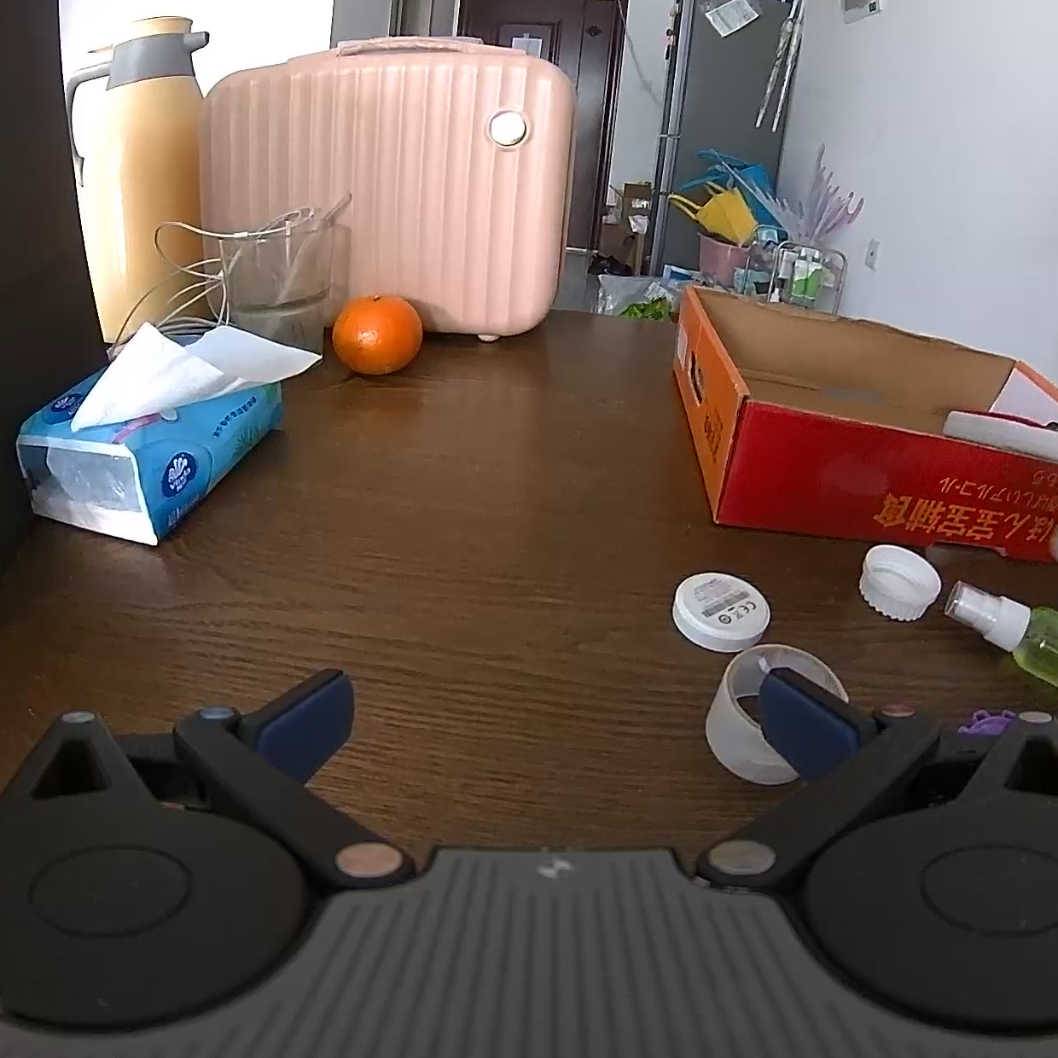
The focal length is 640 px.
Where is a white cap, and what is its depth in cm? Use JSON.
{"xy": [899, 581], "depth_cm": 26.7}
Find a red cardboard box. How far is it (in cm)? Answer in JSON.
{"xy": [861, 479], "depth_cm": 29.4}
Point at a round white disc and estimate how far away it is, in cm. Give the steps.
Pixel: (720, 611)
Edge pixels: (672, 602), (769, 623)
Apparent size = √((769 − 672)² + (623 − 602)²) = 99 px
Real size ≈ 4.1 cm
Distance from the camera = focal length × real size ÷ apparent size = 640 × 4.1 ÷ 99 = 26.5 cm
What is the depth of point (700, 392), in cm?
36.7
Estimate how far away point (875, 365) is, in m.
0.483
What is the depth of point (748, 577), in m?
0.288
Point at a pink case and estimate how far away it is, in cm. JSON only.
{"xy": [392, 180], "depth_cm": 41.8}
